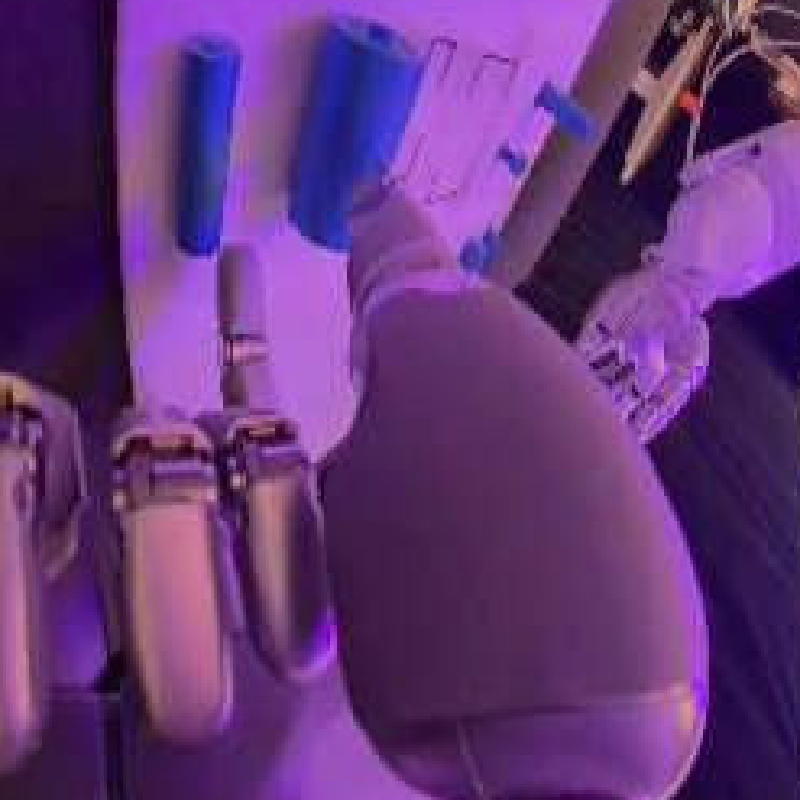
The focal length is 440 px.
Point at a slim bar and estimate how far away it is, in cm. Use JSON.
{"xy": [208, 140], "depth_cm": 10.8}
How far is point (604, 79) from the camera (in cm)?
40.4
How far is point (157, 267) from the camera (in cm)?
13.4
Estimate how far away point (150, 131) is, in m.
0.10
